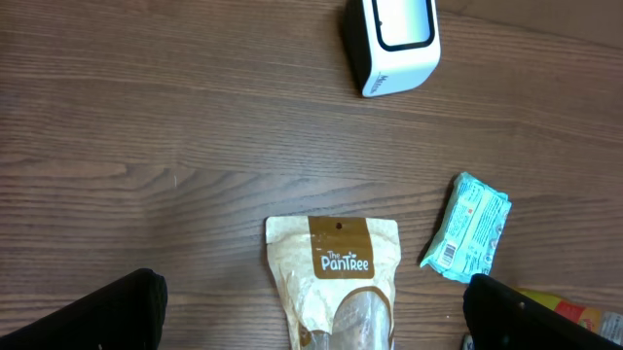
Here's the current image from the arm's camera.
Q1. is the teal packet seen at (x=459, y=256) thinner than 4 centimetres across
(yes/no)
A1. no

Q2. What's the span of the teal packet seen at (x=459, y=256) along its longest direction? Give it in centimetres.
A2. 11.8 centimetres

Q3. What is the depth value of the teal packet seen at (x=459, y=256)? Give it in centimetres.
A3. 35.8 centimetres

